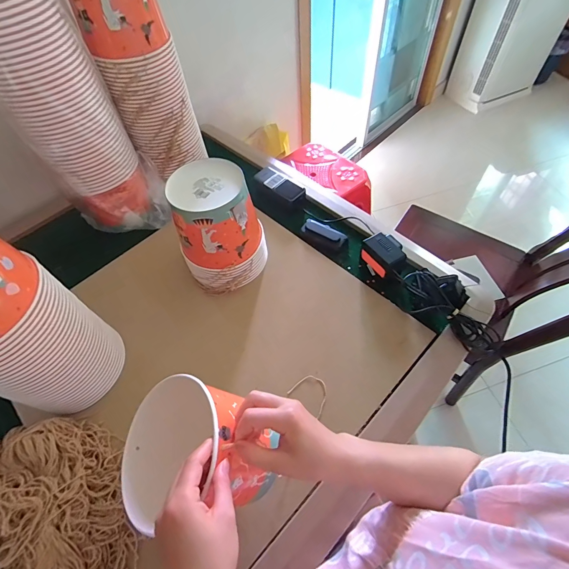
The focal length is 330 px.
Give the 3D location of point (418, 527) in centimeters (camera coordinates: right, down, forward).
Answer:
(13.8, 24.9, 33.5)

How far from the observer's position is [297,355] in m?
0.575

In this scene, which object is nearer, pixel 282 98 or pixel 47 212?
pixel 47 212

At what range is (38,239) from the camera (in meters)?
0.724

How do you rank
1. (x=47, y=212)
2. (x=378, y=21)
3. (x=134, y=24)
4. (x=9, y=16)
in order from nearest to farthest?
(x=9, y=16) < (x=134, y=24) < (x=47, y=212) < (x=378, y=21)

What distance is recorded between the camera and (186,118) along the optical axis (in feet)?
2.405

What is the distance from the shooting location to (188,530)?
26.4cm

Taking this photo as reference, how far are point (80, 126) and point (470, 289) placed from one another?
75.5 cm

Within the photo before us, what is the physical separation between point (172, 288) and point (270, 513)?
584mm

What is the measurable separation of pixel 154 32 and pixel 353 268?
57.7cm

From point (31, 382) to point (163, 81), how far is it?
583 millimetres

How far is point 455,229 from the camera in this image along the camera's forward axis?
3.694 feet

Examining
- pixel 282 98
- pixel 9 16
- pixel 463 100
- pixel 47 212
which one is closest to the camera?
pixel 9 16

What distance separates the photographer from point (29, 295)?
0.397 m

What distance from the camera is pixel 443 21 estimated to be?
6.916 feet

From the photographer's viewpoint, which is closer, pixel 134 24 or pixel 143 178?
pixel 134 24

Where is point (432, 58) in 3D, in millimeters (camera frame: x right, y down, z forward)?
(1008, -1541, 2229)

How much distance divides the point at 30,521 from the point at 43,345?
0.715 feet

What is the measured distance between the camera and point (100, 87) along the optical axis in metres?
0.585

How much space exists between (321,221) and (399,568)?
583 mm

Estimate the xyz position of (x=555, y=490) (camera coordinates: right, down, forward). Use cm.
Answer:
(21.1, 16.0, 25.4)

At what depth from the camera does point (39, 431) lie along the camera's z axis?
46.7 centimetres
